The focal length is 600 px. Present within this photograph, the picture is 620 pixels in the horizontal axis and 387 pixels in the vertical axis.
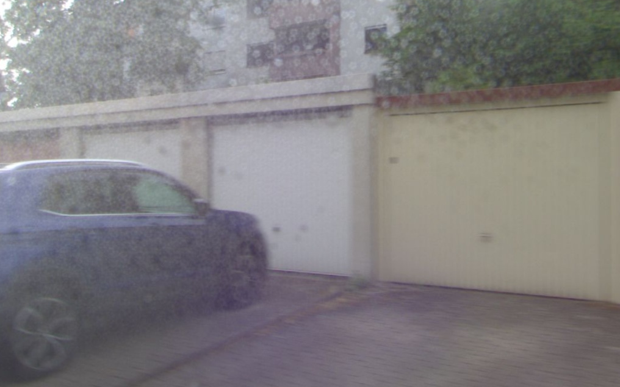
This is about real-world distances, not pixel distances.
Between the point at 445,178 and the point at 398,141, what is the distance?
78 cm

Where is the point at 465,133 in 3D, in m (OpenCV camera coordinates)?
(1.92, -0.72, 7.54)

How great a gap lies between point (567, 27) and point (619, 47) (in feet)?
4.64

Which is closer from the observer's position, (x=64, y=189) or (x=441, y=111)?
(x=64, y=189)

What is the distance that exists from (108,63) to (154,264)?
66.9ft

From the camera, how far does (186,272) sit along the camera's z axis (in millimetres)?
5652

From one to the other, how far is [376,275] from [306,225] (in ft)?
4.00

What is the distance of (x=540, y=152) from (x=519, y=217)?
2.54 ft

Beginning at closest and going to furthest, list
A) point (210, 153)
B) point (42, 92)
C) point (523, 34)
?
point (210, 153)
point (523, 34)
point (42, 92)

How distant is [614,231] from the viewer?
6738 mm

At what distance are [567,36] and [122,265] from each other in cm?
1066

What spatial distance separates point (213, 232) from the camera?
607 centimetres

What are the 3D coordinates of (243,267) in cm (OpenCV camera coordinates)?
(-72, 77, 645)

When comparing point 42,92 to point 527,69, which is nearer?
point 527,69

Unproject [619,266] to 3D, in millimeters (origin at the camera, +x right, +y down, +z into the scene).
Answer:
(3351, 762, 6706)

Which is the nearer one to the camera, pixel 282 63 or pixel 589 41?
pixel 589 41

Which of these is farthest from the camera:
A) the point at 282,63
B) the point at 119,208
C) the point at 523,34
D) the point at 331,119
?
the point at 282,63

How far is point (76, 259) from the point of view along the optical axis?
14.8 ft

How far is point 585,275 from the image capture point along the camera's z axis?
6895 millimetres

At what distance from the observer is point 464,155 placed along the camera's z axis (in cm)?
755

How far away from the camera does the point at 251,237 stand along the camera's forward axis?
6.62 m

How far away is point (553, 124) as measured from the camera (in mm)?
7039

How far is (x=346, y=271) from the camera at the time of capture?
8234mm
